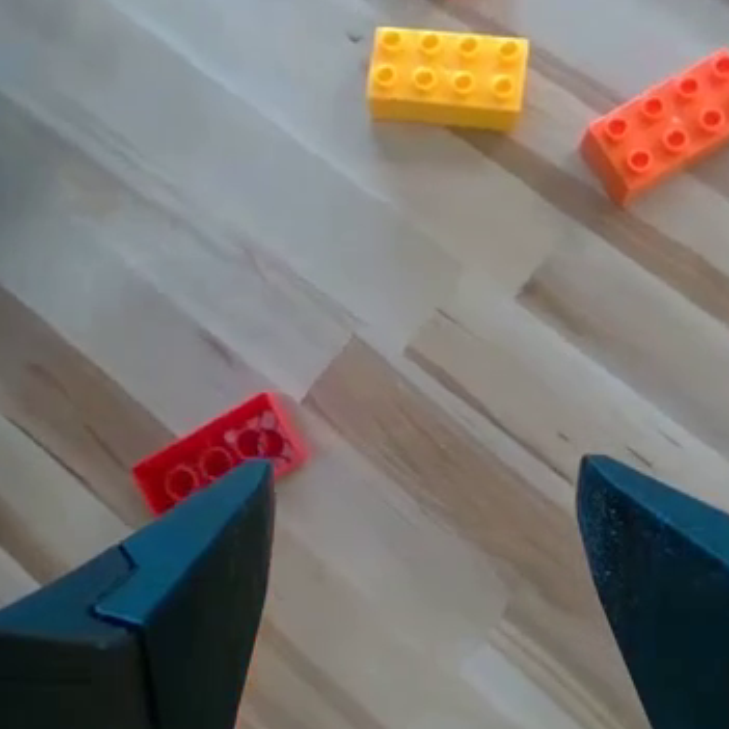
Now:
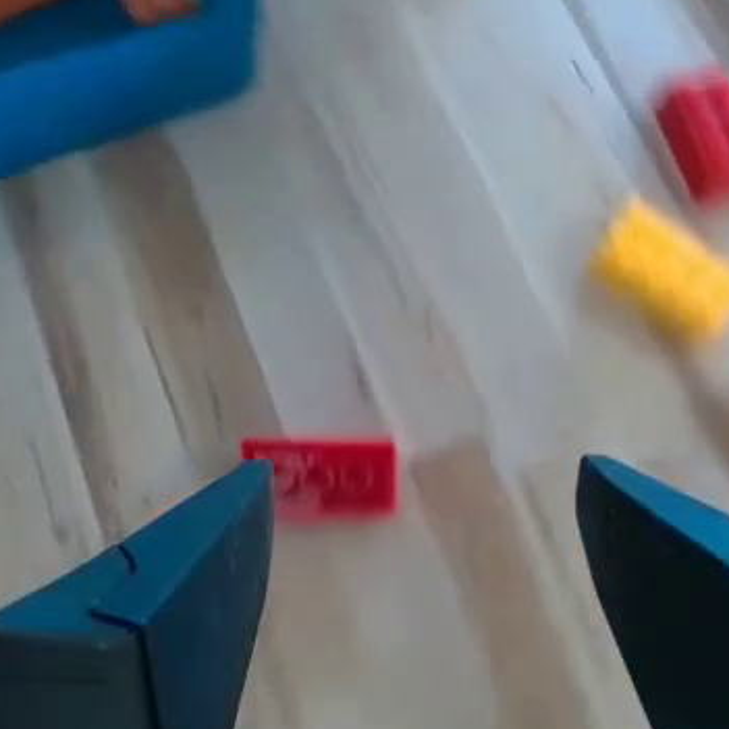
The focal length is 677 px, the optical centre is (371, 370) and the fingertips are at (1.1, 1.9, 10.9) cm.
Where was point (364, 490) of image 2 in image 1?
[264, 451]
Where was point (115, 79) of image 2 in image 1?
out of view
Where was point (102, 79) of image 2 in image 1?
out of view
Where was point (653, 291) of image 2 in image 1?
[438, 106]
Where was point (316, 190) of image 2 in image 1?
[88, 196]
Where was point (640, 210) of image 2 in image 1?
[385, 33]
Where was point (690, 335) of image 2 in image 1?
[503, 125]
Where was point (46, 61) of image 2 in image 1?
out of view
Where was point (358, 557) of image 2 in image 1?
[301, 510]
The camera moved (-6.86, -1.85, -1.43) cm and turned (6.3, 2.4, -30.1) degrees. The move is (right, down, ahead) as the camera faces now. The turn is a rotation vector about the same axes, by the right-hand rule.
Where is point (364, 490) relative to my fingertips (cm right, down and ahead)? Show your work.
Match in image 1: (264, 451)
Lens distortion: small
Corrected for the turn = (264, 451) rotated by (-6.3, -2.4, 30.1) degrees = (188, 451)
Parallax in x = 188 − 364 = -176 px
Pixels from centre = 188 − 371 = -183 px
Depth = (focal length × move right − pixels from centre × move ahead) / parallax = (677 × (-6.86) − (-183) × (-1.43)) / (-176) = (-4644.22 − 261.69) / (-176) = -4905.91 / (-176) = 27.9 cm
Right of the camera = (x − centre x) × depth / focal length = (364 − 371) × 27.9 / 677 = -0.3 cm
Down from the camera = (y − centre y) × depth / focal length = (490 − 370) × 27.9 / 677 = 4.9 cm
From the fingertips = (right, down, depth) − fingertips = (-0.3, 4.9, 27.9) − (1.1, 1.9, 10.9) = (-1.4, 3.0, 17.0) cm
Between the fingers? no
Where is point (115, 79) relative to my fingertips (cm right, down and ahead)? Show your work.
Match in image 1: out of view, so can't triangulate
Depth ≈ 29.2 cm
Right of the camera ≈ -11.2 cm
Down from the camera ≈ -12.6 cm
From the fingertips = (right, down, depth) − fingertips = (-11.2, -12.6, 29.2) − (1.1, 1.9, 10.9) = (-12.3, -14.5, 18.3) cm
Between the fingers? no
